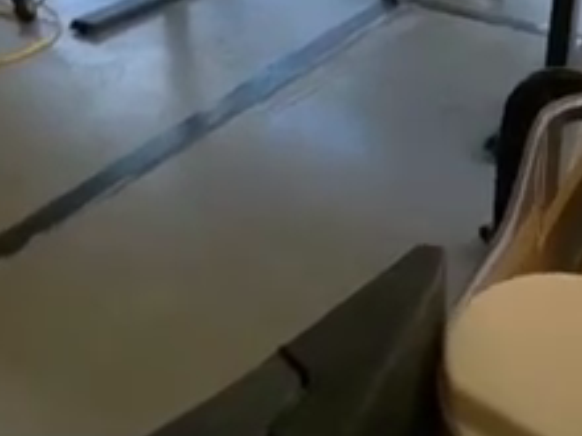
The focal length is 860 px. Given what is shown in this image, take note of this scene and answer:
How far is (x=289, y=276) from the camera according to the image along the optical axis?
1684 mm

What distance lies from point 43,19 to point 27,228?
1072mm

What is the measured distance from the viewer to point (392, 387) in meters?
0.073

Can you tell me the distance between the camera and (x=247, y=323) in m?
1.583

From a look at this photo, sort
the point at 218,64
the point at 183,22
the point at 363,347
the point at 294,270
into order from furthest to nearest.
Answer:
the point at 183,22 > the point at 218,64 > the point at 294,270 > the point at 363,347

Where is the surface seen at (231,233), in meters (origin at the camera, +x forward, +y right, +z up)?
(1.799, -0.111, -0.029)

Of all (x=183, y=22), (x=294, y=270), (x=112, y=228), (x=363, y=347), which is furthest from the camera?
(x=183, y=22)

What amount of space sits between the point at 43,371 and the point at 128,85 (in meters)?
1.023

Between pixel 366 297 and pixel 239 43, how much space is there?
8.245ft

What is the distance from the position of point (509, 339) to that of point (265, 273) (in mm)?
1608

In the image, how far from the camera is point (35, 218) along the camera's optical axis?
1.882 meters

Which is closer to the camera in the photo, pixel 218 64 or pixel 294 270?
pixel 294 270

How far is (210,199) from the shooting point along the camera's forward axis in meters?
1.912

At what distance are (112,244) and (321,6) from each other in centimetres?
126.7

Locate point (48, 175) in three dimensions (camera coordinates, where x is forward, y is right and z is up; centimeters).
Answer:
(201.3, -51.1, 9.8)

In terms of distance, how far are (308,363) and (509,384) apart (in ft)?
0.065

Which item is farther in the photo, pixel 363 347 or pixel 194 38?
pixel 194 38

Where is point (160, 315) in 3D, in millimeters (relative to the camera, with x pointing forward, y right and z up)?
(1614, -220, -169)

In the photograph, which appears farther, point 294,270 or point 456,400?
point 294,270

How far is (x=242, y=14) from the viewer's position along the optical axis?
8.943 feet

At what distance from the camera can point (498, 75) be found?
2.306 m

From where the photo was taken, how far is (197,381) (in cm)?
148.1

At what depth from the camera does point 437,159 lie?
77.72 inches
